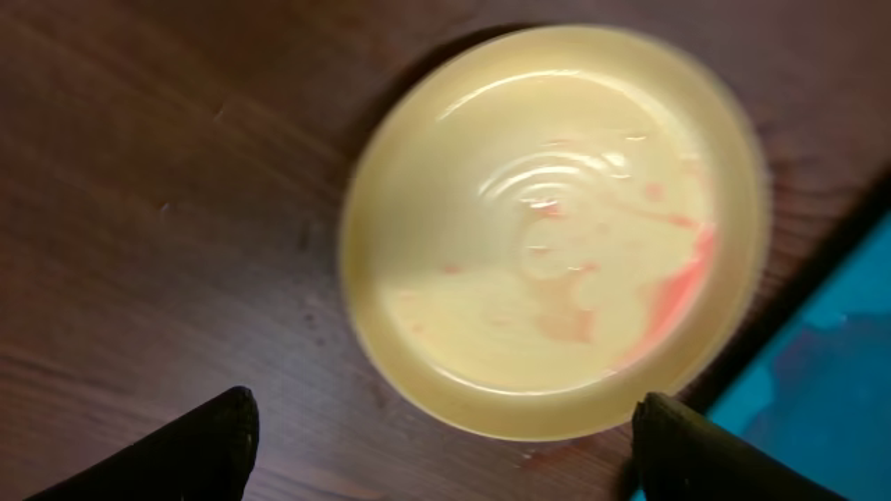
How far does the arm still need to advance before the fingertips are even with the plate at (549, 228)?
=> 11.3 centimetres.
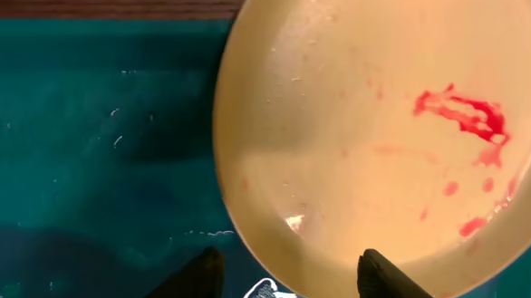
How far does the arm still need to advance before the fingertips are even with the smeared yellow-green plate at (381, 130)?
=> 5.8 centimetres.
